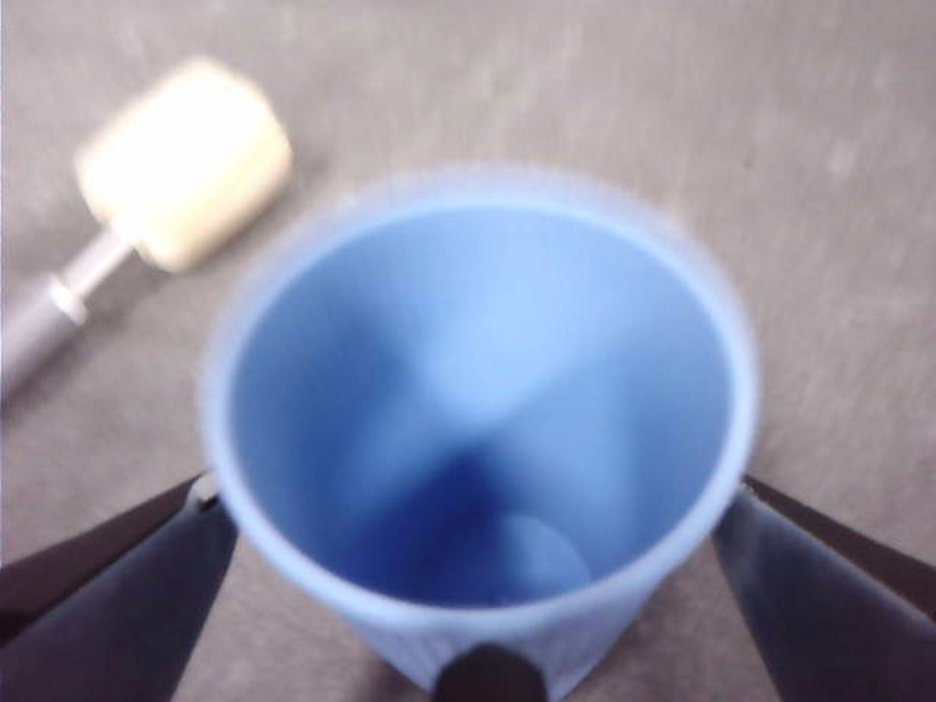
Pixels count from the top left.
Quick one: lateral offset from the jaws to the grey handle?
Options: left: 15.4 centimeters | right: 15.4 centimeters
Answer: left: 15.4 centimeters
Forward distance along the gripper's pointing direction, fingertips to the grey handle?
Options: 11.0 centimeters | 5.9 centimeters | 3.2 centimeters
Answer: 11.0 centimeters
How far does the arm still need to advance before the fingertips are even with the cup?
Options: 4.8 centimeters | 13.1 centimeters | 7.9 centimeters | 2.9 centimeters
Answer: 2.9 centimeters
Please tell me how far I should go up or down in the gripper's own frame to center on the cup. (Unit: centimetres)
Answer: up: 0.4 centimeters
